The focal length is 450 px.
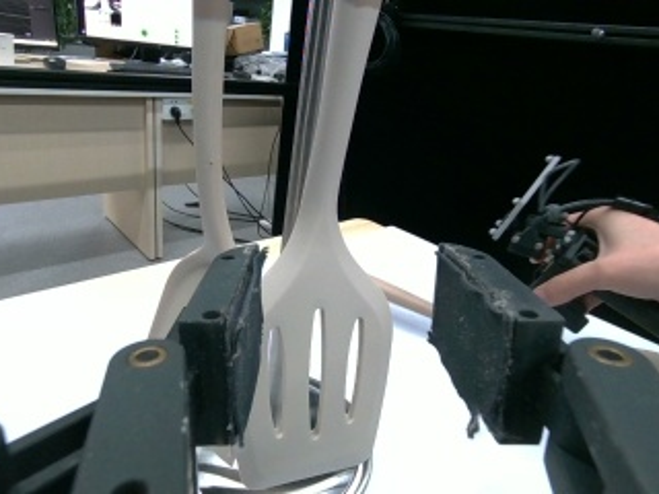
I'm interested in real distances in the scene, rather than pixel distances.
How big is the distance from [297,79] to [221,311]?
1.42 meters

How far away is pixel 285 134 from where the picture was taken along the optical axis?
1.47m

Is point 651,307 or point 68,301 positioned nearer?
point 651,307

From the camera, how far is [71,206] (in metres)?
2.12

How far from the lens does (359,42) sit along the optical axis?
0.15m

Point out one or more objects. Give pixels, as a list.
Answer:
- spatula (320, 340)

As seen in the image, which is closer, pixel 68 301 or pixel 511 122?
pixel 68 301

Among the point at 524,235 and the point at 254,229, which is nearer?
the point at 524,235

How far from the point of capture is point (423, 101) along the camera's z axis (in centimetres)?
133.9

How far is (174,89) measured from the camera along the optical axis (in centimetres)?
110.6

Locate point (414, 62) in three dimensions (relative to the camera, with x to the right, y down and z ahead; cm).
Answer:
(25.1, -54.4, 132.8)

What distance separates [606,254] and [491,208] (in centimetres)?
95.0

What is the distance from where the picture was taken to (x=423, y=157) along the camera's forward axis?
4.522 ft

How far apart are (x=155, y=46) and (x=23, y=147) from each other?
2.181 ft

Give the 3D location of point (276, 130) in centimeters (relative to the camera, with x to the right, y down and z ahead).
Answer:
(-22.3, -49.0, 188.0)

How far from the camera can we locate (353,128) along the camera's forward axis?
1.52m

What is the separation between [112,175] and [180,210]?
657 millimetres

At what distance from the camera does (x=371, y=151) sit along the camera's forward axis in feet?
4.91
